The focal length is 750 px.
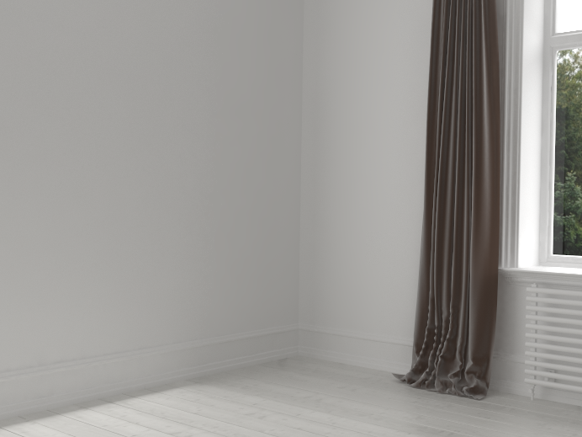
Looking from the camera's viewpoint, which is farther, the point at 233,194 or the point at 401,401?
the point at 233,194

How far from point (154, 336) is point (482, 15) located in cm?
250

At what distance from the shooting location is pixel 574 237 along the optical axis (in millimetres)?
4151

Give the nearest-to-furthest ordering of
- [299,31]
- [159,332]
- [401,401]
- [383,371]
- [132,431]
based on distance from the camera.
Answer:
[132,431]
[401,401]
[159,332]
[383,371]
[299,31]

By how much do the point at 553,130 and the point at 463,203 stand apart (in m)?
0.70

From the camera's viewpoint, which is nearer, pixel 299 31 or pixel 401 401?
pixel 401 401

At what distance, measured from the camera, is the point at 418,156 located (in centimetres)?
441

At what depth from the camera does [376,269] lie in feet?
15.1

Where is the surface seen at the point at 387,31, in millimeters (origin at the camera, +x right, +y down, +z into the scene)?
(591, -1144, 4556)

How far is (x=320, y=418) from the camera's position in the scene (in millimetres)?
3485

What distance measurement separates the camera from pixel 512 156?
4042 mm

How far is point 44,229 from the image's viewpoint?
360 cm

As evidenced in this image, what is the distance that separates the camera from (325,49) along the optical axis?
4.88 meters

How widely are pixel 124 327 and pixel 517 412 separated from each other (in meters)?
2.05

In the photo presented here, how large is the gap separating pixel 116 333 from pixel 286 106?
6.11 ft

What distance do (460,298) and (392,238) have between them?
0.62m

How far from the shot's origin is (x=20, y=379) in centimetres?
352

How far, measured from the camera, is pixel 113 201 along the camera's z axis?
3.89 m

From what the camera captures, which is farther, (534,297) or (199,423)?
(534,297)

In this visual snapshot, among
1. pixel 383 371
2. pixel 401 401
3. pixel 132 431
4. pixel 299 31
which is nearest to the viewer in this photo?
pixel 132 431

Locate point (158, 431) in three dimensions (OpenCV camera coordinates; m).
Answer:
(-0.58, 0.93, 3.27)

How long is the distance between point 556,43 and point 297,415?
251 centimetres

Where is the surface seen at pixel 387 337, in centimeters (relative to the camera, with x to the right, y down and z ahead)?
(59, 73, 455)
